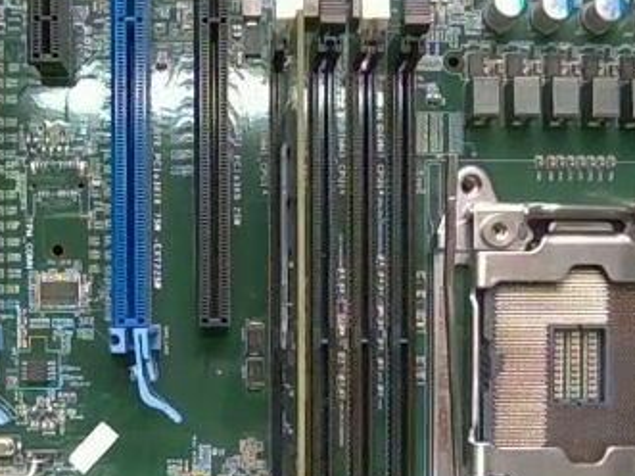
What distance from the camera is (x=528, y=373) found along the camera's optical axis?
0.201 meters

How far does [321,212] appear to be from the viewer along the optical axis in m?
0.200

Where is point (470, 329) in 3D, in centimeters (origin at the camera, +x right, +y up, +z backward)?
(4.0, -2.4, -20.1)

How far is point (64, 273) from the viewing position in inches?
7.49

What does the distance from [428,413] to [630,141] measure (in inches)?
3.58

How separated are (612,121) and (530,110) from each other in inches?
1.03

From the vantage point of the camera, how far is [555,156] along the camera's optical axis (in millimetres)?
210

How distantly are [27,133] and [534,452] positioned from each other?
0.155 metres

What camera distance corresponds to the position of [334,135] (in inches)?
7.94

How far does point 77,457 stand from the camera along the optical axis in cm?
18.5

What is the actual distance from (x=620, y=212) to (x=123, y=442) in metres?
0.143

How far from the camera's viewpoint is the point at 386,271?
0.656ft

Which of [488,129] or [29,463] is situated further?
[488,129]

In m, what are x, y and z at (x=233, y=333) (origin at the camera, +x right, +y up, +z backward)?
(-0.022, -0.025, -0.194)

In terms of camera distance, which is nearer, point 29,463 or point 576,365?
point 29,463

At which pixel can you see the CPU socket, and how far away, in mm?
[576,359], 204 mm

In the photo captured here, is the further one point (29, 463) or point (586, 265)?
point (586, 265)

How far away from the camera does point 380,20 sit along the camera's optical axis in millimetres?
187
